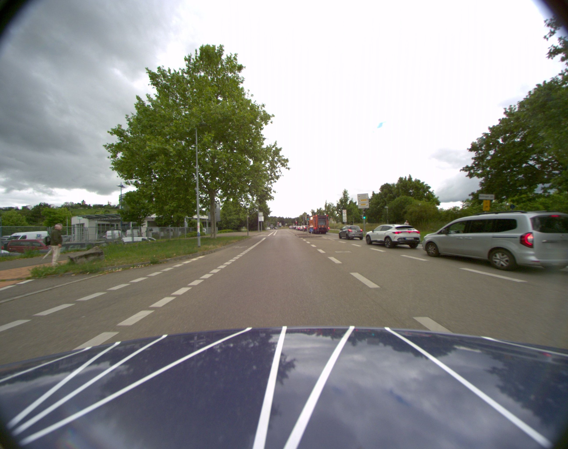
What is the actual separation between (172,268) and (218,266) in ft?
6.30

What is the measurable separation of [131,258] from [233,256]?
4.60 metres

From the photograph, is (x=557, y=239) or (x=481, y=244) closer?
(x=557, y=239)

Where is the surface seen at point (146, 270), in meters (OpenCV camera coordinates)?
(-5.62, 1.78, 8.06)

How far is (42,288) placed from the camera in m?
5.89

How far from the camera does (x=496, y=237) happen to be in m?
6.36

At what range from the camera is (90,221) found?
157 feet

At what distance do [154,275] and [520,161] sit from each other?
25105 millimetres

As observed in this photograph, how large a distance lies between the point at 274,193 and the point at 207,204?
8384 mm

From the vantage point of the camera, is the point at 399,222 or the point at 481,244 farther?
the point at 399,222

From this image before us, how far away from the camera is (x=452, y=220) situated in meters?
25.1

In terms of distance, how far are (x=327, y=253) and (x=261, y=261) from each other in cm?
423

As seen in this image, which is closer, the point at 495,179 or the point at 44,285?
the point at 44,285

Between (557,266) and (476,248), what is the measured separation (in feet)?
5.63

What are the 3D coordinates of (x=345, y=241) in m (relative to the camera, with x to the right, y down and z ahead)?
(6.04, 1.46, 20.13)

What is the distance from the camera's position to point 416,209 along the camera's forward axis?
2697cm

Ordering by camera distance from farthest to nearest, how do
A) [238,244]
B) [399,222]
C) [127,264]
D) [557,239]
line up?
[399,222] → [238,244] → [127,264] → [557,239]

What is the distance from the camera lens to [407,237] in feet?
38.4

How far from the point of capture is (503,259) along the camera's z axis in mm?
6097

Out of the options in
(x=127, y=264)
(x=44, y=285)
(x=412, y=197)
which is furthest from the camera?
(x=412, y=197)

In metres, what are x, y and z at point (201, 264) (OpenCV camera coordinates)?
(-3.75, 1.69, 8.89)

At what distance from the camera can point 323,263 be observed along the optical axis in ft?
28.6

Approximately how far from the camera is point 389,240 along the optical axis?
12441mm
